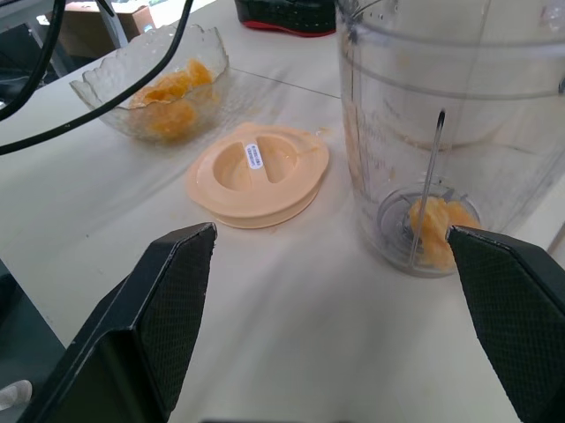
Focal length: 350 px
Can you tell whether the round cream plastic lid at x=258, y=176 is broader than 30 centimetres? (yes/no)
No.
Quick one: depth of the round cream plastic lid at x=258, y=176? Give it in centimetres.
30.8 centimetres.
